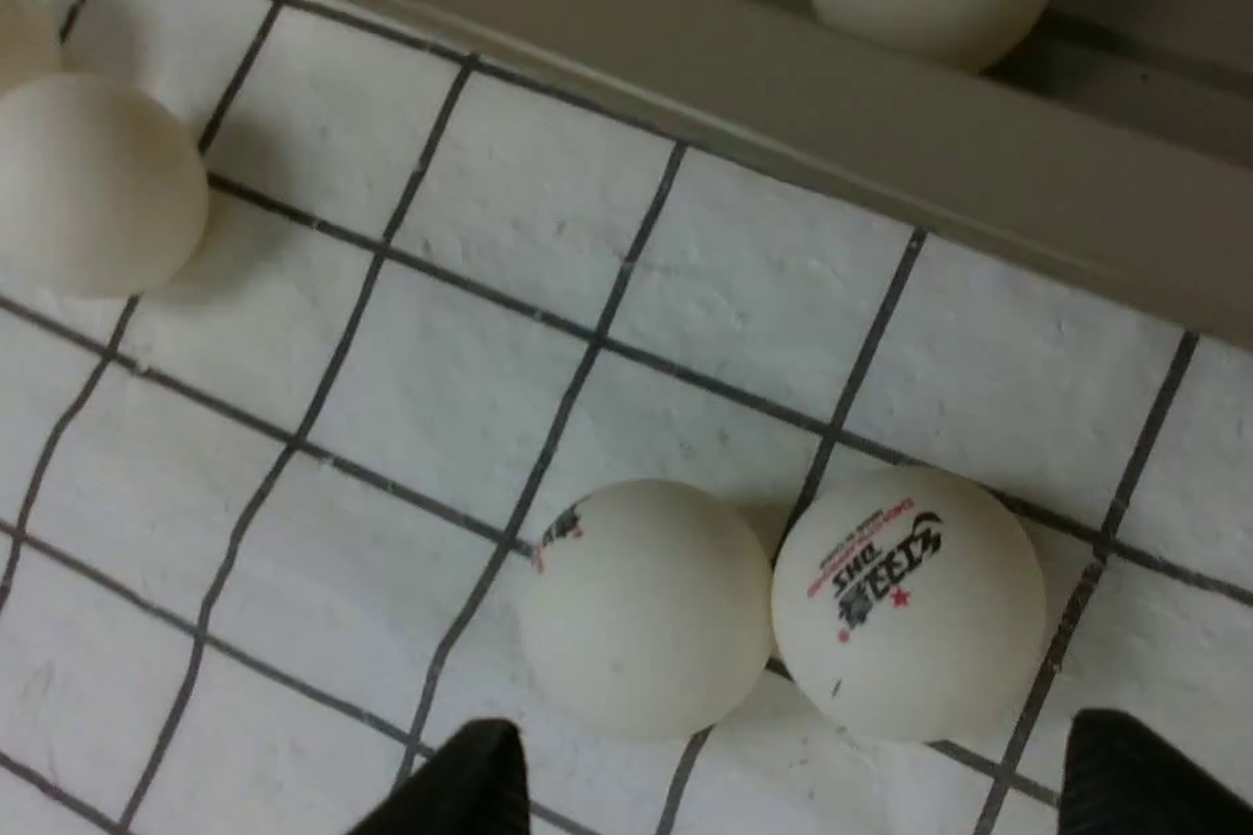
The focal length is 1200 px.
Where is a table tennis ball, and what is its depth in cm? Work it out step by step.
Position in the image: (910, 574)
Endpoints: (772, 605), (1044, 605)
Span in the image = 1044 − 772 = 272 px
Real span ≈ 3.9 cm
Distance from the camera = focal length × real span / span in the image = 1200 × 3.9 / 272 = 17.2 cm
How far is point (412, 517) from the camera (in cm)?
22.3
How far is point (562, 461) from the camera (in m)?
0.218
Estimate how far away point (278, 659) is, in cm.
22.5
